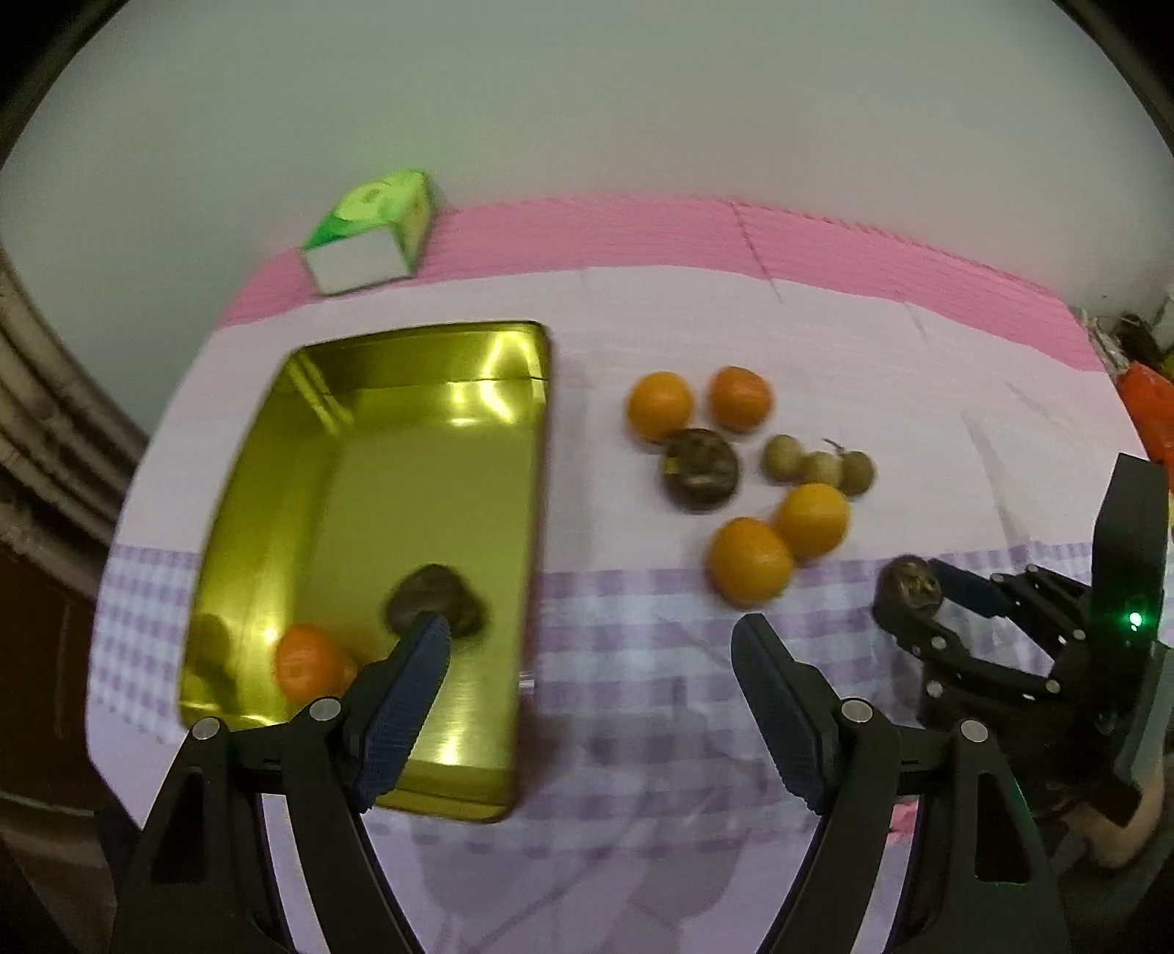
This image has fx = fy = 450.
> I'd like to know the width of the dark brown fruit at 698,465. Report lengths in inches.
1.5 in
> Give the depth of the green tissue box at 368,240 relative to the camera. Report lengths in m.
Close to 0.297 m.
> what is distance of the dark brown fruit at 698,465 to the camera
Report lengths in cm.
Roughly 21.3 cm.
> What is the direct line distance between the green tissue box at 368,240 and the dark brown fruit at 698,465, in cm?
Best guess: 31.8 cm.
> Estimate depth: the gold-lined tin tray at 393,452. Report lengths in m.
Estimated at 0.248 m.
